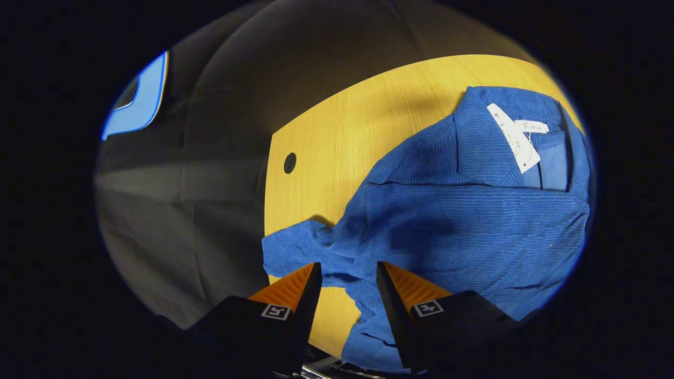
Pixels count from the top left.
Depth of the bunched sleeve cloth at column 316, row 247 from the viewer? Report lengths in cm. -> I'd say 25.0 cm.
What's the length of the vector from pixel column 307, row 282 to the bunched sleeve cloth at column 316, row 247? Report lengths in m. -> Close to 0.145 m.
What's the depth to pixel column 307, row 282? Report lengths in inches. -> The camera is 4.2 in from pixel column 307, row 282.
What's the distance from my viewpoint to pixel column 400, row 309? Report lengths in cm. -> I'd say 6.6 cm.
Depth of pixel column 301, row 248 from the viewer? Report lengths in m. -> It's roughly 0.282 m from the lens.
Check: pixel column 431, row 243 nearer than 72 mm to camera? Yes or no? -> No.
